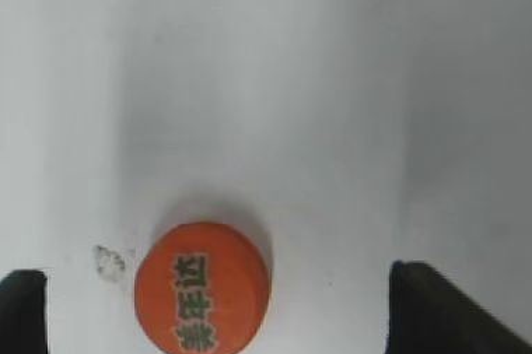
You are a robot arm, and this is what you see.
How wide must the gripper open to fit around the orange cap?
Probably around 2.9 cm.
